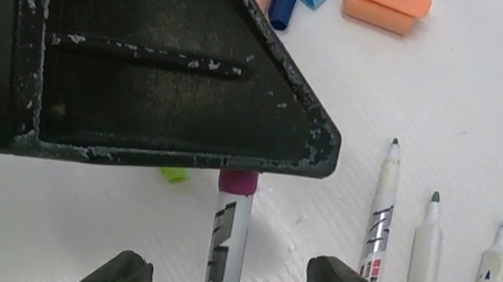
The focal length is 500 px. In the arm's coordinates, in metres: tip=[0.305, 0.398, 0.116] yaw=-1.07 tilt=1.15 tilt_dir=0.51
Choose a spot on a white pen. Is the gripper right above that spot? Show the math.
White pen: at (379, 223)
Spot straight below the gripper: (227, 266)
Gap right in the image ≈ 0.075 m
Gap up in the image ≈ 0.037 m
Image right, in the arm's axes = (cos(yaw), sin(yaw)) = (cos(-1.07), sin(-1.07)) = (0.480, -0.877)
Image up, in the arm's axes = (-sin(yaw), cos(yaw)) = (0.877, 0.480)
Move = gap right × image right + gap up × image up = 0.075 × (0.480, -0.877) + 0.037 × (0.877, 0.480) = (0.068, -0.048) m
Target = tip + move = (0.305, 0.398) + (0.068, -0.048) = (0.373, 0.350) m
Length of the move = √(0.068² + (-0.048)²) = 0.083 m
Lined up (within 0.02 m)? 0.083 ≥ 0.02, so no
